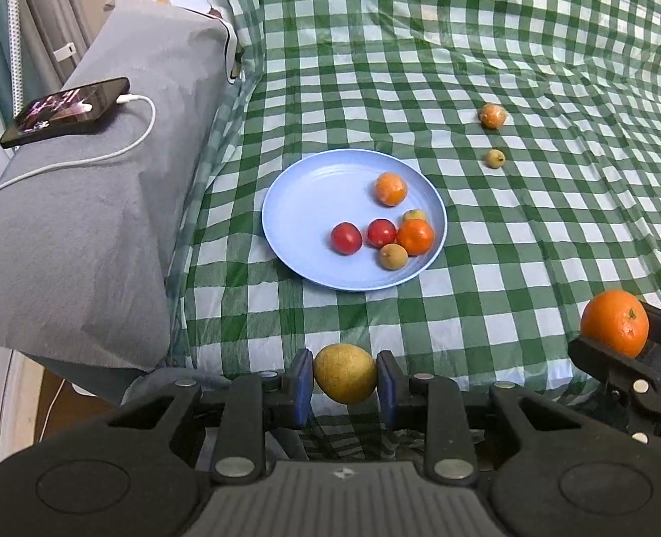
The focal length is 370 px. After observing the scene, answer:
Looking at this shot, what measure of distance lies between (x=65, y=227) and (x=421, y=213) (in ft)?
1.121

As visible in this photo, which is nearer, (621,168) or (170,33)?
(170,33)

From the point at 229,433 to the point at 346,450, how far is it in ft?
1.154

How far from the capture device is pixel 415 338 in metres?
0.340

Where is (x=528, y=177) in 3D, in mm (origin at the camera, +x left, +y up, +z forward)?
(-273, 126, 453)

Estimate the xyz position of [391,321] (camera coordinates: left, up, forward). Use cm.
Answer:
(-5.7, -5.0, 34.8)

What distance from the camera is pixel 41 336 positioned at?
197mm

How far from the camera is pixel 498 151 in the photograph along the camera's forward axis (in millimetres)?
453

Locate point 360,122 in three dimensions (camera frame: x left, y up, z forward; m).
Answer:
(-0.041, 0.208, 0.499)

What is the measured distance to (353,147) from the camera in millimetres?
462

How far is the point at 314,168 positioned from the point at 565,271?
32.2 centimetres

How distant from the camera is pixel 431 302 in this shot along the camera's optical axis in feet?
1.175

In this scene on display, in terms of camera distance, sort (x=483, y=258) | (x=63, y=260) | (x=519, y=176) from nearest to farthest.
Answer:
1. (x=63, y=260)
2. (x=483, y=258)
3. (x=519, y=176)

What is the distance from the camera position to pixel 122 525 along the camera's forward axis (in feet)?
0.130

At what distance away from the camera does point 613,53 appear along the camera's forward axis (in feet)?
1.839

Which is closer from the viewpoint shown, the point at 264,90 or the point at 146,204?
the point at 146,204

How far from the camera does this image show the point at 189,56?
1.325ft

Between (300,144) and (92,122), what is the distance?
0.263 metres

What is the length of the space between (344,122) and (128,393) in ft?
1.413

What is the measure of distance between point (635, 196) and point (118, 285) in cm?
68.8

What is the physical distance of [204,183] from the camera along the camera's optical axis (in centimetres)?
41.7

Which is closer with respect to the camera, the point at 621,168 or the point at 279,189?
the point at 279,189

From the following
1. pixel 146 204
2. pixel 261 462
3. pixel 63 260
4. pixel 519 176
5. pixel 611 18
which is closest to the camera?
pixel 261 462
